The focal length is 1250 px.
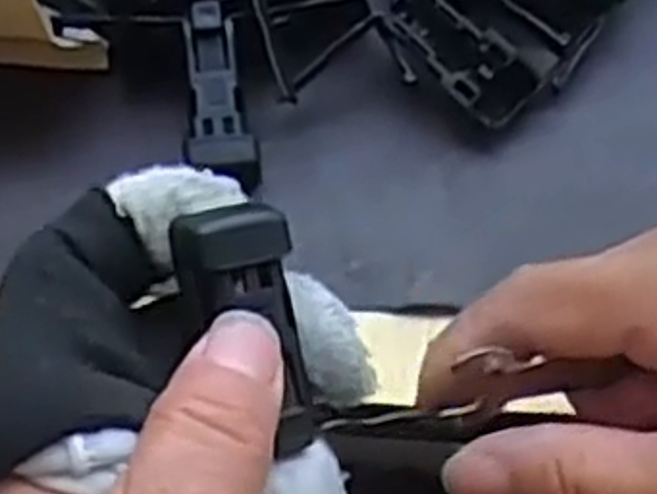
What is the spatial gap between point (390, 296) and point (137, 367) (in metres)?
0.105

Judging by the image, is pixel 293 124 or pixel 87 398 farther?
pixel 293 124

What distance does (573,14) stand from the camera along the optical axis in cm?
35.3

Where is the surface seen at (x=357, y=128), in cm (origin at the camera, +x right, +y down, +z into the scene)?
(0.8, -3.3, 36.0)

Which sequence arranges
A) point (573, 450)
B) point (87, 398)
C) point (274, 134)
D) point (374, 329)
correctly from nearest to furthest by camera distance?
point (87, 398) < point (573, 450) < point (374, 329) < point (274, 134)

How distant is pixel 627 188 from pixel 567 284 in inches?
3.67

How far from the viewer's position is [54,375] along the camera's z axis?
0.222 m

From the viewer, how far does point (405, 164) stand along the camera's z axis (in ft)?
1.153

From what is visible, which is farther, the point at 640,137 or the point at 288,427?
the point at 640,137

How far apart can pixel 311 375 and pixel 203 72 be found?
12.8 centimetres

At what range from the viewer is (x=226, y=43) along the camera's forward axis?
1.144ft

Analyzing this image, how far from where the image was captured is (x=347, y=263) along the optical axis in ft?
1.099

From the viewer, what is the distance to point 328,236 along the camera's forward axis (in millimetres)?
340

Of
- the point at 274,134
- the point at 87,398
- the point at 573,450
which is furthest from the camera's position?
the point at 274,134

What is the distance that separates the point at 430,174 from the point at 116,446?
0.517 feet

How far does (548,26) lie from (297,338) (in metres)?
0.148

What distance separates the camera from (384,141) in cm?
35.6

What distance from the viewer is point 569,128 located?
0.350 meters

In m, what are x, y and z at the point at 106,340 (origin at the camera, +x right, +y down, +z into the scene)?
(-0.042, 0.018, 0.238)

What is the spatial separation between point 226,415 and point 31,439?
0.107 ft

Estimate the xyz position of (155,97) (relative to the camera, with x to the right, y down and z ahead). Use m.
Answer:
(-0.050, -0.043, 0.373)

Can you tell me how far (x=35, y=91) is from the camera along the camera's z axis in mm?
377

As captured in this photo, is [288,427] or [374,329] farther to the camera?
[374,329]
